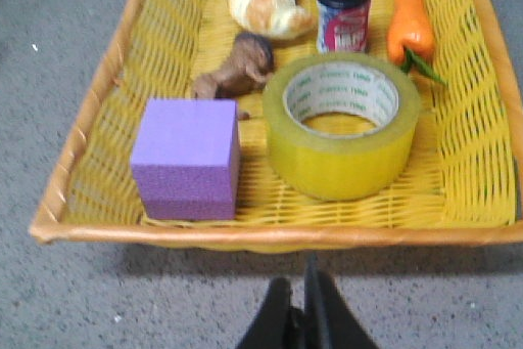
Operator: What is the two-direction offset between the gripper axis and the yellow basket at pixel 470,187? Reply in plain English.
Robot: Move 11.2 cm right and 5.3 cm down.
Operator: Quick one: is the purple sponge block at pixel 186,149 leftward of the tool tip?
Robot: Yep
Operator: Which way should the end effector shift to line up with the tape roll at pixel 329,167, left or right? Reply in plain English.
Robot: Confirmed: right.
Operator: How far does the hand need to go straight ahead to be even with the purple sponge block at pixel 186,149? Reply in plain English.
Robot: 19.6 cm ahead.
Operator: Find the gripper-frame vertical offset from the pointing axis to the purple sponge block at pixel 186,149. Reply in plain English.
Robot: It's 2.2 cm down in the gripper's frame.
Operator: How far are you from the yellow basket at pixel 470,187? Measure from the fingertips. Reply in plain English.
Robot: roughly 24.5 cm
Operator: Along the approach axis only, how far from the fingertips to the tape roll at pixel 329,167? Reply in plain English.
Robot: 21.2 cm forward.
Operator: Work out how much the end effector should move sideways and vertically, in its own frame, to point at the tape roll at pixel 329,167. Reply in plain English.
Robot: It's 1.9 cm right and 3.9 cm down in the gripper's frame.
